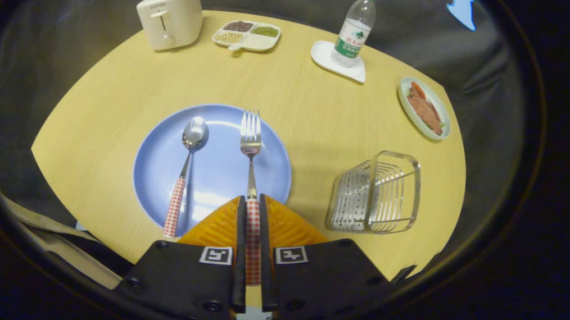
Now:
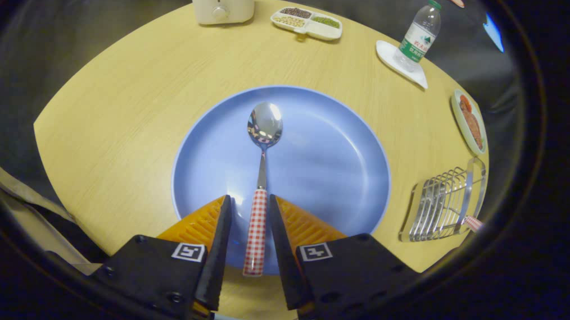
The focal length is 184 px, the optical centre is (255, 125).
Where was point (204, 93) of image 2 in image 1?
[156, 114]
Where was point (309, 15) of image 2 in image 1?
[250, 27]
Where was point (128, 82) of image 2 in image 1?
[103, 108]
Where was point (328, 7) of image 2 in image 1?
[276, 11]
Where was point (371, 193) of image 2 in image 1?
[282, 184]
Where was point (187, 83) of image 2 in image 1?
[144, 107]
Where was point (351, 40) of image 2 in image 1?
[287, 46]
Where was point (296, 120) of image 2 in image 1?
[219, 130]
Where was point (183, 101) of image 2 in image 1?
[142, 122]
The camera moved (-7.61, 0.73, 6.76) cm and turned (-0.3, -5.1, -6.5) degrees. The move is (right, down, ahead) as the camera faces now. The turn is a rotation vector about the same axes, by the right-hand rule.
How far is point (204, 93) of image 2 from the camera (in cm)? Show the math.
Match in image 1: (156, 114)
Lens distortion: too large to triangulate
Depth by eye: about 24.0 cm
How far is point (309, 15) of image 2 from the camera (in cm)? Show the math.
Match in image 1: (250, 27)
Lens distortion: too large to triangulate
Depth by eye: about 36.7 cm
